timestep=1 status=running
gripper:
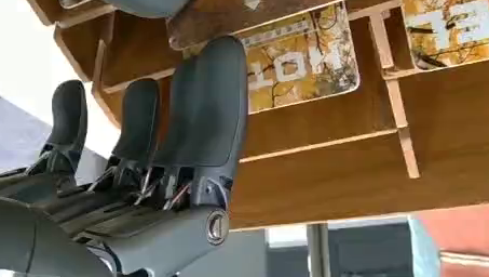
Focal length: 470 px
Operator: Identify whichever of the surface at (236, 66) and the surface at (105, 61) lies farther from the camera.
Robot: the surface at (105, 61)
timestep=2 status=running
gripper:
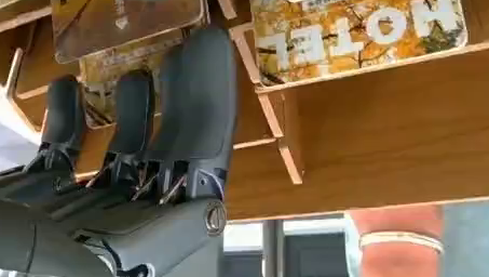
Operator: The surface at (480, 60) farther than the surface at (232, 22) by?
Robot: about 4.9 centimeters
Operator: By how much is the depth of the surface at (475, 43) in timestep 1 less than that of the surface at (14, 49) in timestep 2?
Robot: 6.3 centimeters
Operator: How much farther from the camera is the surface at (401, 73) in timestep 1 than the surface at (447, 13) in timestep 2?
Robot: 3.0 centimeters
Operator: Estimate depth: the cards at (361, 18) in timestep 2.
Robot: about 13.9 centimeters
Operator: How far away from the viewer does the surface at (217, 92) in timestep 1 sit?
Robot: about 13.6 centimeters
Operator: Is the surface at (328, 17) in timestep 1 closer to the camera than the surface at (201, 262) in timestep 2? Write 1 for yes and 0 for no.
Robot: 1
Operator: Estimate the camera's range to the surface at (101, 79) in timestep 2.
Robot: about 16.4 centimeters
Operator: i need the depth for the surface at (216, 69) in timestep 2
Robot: about 13.6 centimeters
